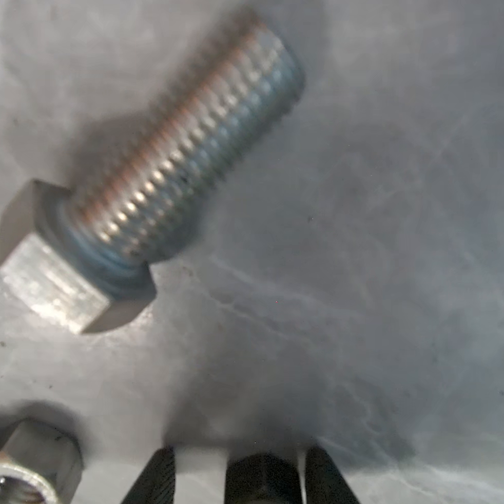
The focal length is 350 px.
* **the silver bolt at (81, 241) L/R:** left
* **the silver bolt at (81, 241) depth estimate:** 5.1 cm
